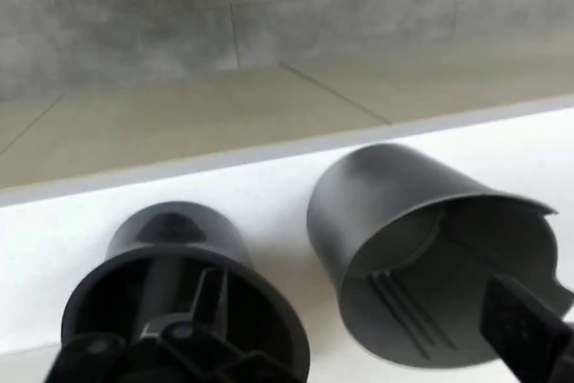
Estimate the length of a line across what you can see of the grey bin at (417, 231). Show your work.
Real span ≈ 15.7 cm
Edge pixels: (331, 280), (545, 221)
Apparent span = √((545 − 331)² + (280 − 221)²) = 222 px
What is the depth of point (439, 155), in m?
0.48
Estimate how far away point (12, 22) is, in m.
1.10
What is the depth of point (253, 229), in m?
0.48
